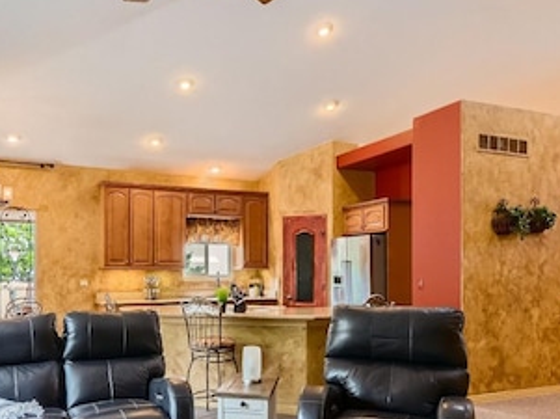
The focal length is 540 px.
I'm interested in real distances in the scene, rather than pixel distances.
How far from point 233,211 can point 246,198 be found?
33cm

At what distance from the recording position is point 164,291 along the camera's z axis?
8.22 meters

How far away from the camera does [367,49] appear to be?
5943 mm

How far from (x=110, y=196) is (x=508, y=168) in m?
5.16

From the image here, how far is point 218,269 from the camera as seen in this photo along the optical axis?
8.64 m

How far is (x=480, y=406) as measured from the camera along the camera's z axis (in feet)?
17.4

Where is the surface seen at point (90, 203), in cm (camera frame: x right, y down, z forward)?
(-283, -6, 779)

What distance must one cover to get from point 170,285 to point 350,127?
3580 millimetres

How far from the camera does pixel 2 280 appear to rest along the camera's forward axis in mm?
7097

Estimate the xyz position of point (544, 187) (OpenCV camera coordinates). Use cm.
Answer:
(288, -20, 633)

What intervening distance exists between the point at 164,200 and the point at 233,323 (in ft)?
11.8

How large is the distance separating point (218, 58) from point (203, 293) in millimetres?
4087

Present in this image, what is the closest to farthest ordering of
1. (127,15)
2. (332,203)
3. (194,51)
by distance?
(127,15) → (194,51) → (332,203)

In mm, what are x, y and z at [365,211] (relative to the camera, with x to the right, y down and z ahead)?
(1154, 69, 7687)

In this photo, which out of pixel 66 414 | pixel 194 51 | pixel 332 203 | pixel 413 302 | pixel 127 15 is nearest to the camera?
pixel 66 414

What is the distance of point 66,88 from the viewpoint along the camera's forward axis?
18.7 ft

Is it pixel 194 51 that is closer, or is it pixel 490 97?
pixel 194 51

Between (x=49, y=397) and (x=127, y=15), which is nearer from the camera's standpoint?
(x=49, y=397)

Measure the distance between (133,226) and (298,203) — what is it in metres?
2.51

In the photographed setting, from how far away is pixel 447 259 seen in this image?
5.80 m

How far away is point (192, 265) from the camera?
8.40 m

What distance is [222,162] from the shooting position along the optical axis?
27.7 ft

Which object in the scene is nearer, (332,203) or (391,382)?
(391,382)
